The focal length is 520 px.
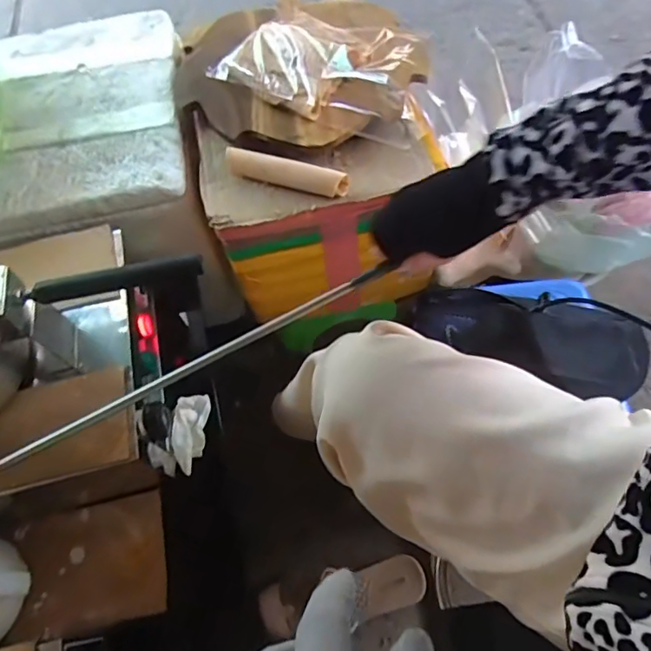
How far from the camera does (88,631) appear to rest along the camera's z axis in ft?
1.76

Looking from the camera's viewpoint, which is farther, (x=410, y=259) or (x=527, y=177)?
(x=410, y=259)

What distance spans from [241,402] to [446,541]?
552 millimetres

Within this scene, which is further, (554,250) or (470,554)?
(554,250)

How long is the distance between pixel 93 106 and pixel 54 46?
0.549 ft

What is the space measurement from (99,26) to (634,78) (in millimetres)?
718

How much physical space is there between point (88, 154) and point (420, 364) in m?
0.50

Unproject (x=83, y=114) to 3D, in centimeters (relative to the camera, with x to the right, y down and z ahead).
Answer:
(-31.6, -27.7, 69.1)

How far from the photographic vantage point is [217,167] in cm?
63.8

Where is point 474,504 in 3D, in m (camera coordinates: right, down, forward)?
(0.114, 0.138, 0.389)

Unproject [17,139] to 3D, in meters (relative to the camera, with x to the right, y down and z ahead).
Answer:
(-0.395, -0.239, 0.680)

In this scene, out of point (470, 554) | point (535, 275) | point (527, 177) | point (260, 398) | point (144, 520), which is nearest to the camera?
point (527, 177)

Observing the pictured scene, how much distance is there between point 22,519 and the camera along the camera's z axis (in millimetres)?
584

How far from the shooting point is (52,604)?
543 mm

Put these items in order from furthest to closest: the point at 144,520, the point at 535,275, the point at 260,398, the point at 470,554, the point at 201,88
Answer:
1. the point at 260,398
2. the point at 535,275
3. the point at 201,88
4. the point at 144,520
5. the point at 470,554

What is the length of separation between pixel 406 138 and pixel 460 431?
38.1 centimetres

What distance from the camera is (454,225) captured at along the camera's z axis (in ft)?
1.37

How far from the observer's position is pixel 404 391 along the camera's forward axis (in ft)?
1.32

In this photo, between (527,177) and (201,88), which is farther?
(201,88)

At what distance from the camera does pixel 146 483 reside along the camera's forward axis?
0.60 meters

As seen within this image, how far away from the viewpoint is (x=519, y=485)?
1.236 ft

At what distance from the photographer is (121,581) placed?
0.55 metres

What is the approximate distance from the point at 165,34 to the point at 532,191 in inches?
25.33
